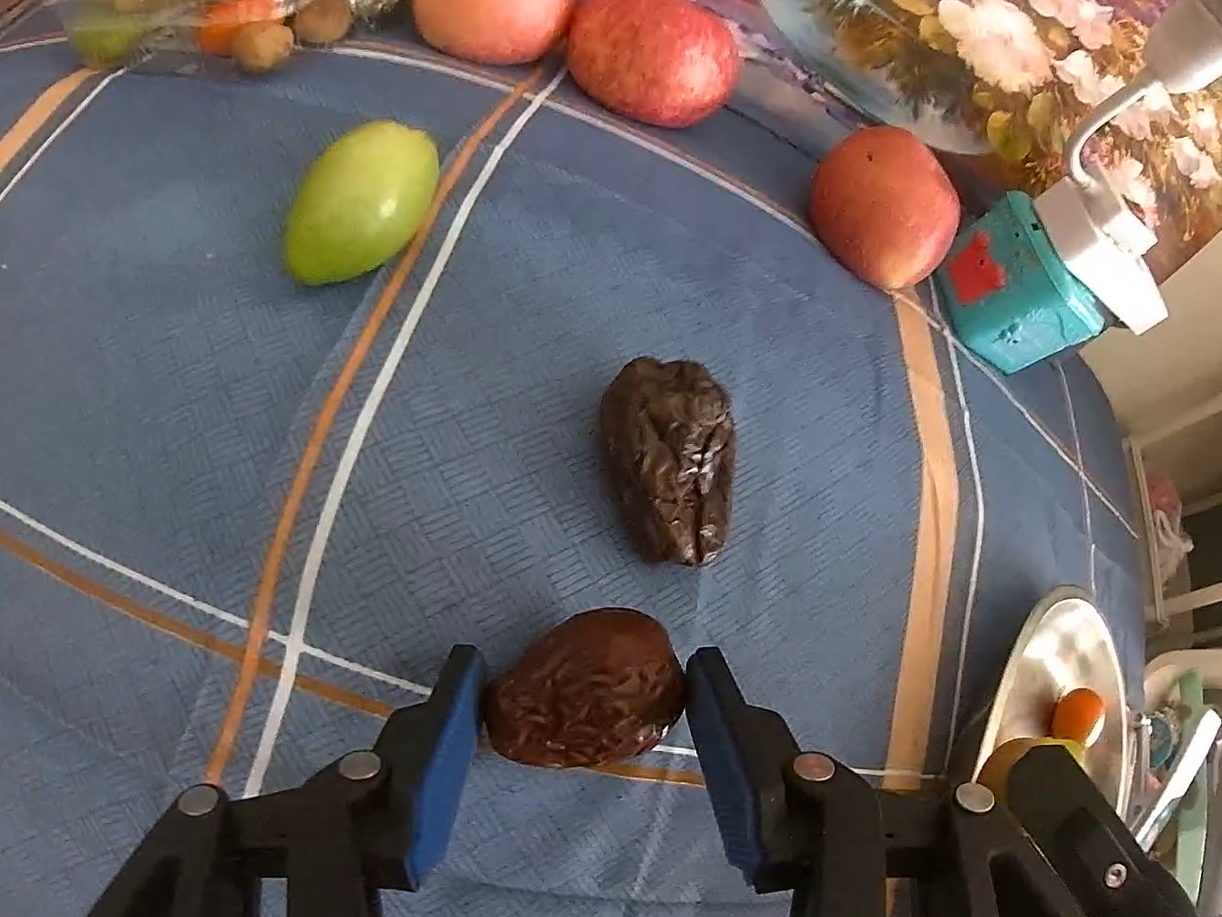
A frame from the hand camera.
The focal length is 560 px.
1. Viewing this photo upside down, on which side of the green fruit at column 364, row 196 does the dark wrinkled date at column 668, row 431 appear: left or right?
left
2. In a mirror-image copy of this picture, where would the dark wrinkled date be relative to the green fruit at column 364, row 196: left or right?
left
